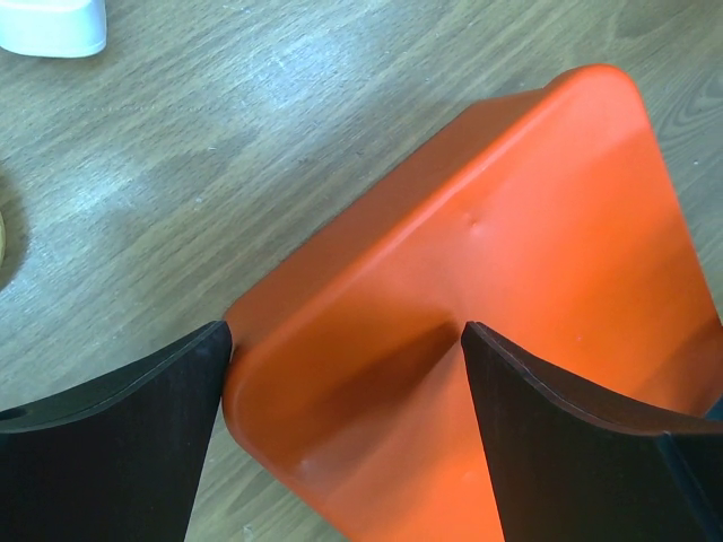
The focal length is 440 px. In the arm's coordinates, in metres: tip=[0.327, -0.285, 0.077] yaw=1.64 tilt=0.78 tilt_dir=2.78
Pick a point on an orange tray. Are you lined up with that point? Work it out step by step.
Orange tray: pixel (533, 225)
Where the gripper would land if lowered straight down: (345, 332)
Error right in the image ≈ 0.065 m
Error up in the image ≈ 0.036 m
Image right, in the arm's axes = (cos(yaw), sin(yaw)) = (cos(1.64), sin(1.64)) = (-0.069, 0.998)
Image up, in the arm's axes = (-sin(yaw), cos(yaw)) = (-0.998, -0.069)
Move = error right × image right + error up × image up = 0.065 × (-0.069, 0.998) + 0.036 × (-0.998, -0.069) = (-0.040, 0.062) m
Target = tip + move = (0.327, -0.285) + (-0.040, 0.062) = (0.287, -0.223) m
Distance to move = √((-0.040)² + 0.062²) = 0.074 m
Lined up (within 0.02 m)? 0.074 ≥ 0.02, so no
